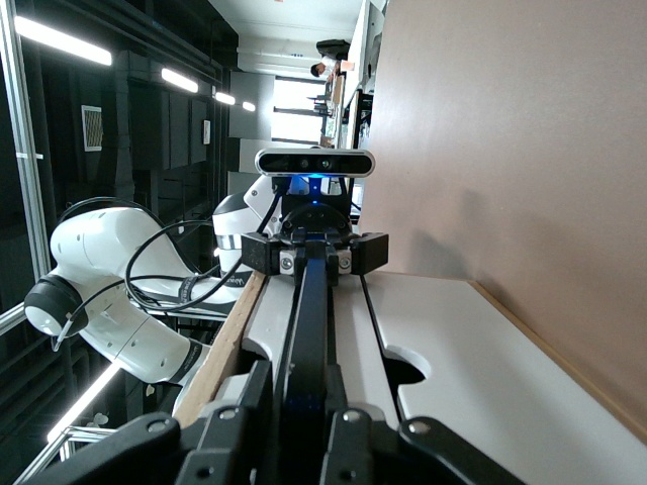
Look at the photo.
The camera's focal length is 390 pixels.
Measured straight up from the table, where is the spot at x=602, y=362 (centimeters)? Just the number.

0.0

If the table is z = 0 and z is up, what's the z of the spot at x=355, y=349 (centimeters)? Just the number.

13.4

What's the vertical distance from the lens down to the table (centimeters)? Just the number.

16.2

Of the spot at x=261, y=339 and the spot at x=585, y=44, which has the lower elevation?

spot at x=585, y=44

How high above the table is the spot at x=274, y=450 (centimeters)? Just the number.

16.8

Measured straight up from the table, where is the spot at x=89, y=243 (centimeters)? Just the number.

46.6

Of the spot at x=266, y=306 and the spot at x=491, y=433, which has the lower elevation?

spot at x=491, y=433

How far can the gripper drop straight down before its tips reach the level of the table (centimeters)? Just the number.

16.2

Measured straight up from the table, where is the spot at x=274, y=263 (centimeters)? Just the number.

19.0

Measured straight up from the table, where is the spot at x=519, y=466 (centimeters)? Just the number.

7.9

